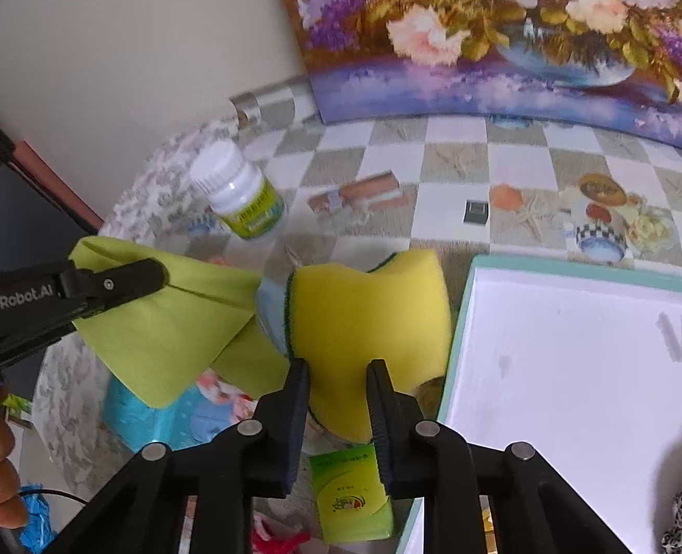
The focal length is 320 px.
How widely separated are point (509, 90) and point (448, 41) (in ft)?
0.278

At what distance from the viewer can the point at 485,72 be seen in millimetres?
265

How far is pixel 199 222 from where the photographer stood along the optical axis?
15.07 inches

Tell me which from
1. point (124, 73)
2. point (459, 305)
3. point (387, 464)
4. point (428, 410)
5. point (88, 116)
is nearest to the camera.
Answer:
point (387, 464)

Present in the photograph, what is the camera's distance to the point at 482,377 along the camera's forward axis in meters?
0.187

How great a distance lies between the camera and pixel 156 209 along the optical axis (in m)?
0.453

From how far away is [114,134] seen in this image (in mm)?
663

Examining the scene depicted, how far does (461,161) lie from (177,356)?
0.290 m

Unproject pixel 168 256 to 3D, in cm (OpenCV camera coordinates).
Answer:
(-9.8, -1.2, 16.2)

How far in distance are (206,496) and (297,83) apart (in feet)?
1.575

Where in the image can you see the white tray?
(586, 332)

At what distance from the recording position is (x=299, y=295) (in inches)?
5.15

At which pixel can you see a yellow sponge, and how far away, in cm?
(370, 312), 12.6 cm

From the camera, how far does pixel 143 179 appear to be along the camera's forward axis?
0.552 meters

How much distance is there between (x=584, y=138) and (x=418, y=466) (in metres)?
0.361

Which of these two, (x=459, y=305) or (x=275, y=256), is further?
(x=275, y=256)

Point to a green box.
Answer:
[354,493]

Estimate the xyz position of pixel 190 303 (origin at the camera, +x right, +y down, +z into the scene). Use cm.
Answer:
(-8.2, 1.4, 16.0)

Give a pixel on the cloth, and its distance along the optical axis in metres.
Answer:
(168, 327), 0.150 metres

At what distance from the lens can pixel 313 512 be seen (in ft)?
0.587

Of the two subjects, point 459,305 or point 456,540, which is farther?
point 459,305
